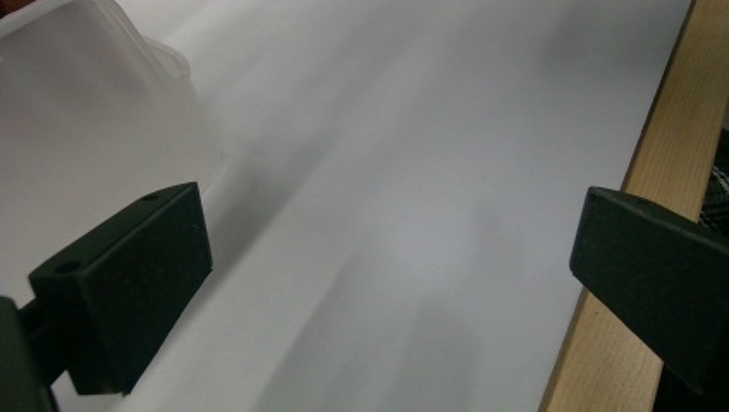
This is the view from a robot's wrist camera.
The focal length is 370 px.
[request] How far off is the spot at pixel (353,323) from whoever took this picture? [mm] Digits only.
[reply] 135
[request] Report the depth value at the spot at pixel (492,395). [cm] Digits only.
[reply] 11.7
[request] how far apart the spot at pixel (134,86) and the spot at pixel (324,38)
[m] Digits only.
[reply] 0.137
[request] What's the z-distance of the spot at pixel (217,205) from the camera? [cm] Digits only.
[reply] 16.9
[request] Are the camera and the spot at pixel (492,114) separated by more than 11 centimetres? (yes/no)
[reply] Yes.
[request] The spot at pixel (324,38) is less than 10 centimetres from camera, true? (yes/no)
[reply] No.
